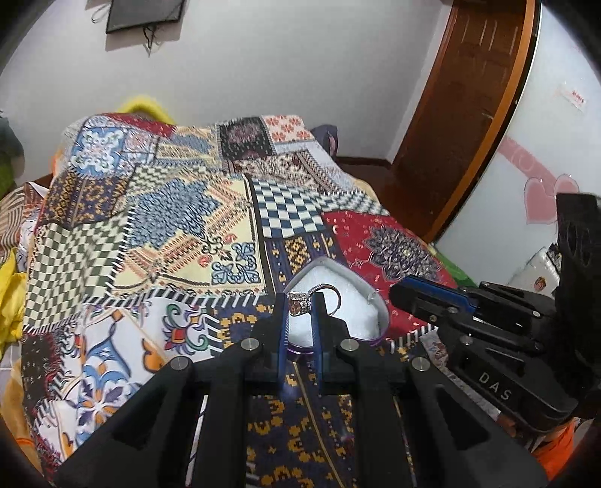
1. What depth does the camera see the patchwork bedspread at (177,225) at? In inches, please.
about 9.0 inches
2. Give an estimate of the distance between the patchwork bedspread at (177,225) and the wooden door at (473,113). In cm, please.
about 182.0 centimetres
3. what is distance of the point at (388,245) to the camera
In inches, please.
about 11.5 inches
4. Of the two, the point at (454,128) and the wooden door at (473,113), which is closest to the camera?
the wooden door at (473,113)
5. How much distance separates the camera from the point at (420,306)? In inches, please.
about 4.8 inches
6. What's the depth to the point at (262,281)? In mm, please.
about 233 millimetres
